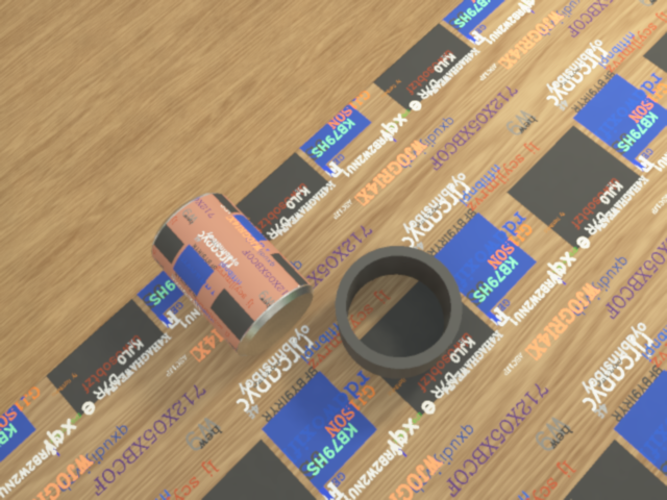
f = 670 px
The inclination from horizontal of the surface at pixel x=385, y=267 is 90 deg.
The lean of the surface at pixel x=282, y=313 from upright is 1 deg.
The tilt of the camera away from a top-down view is 19 deg.
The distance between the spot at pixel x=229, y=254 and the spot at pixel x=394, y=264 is 13 centimeters.
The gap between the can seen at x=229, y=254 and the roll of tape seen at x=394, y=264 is 2 centimeters.
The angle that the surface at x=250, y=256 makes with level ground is 25 deg.
